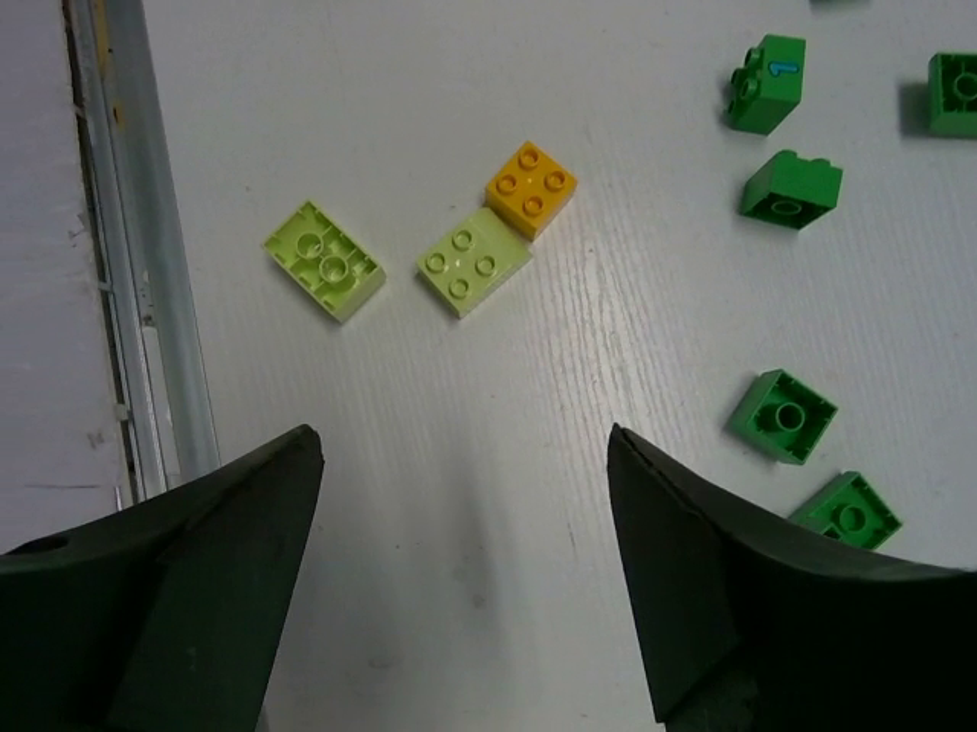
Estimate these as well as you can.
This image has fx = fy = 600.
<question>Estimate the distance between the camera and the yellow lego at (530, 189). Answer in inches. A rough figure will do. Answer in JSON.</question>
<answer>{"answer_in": 11}</answer>
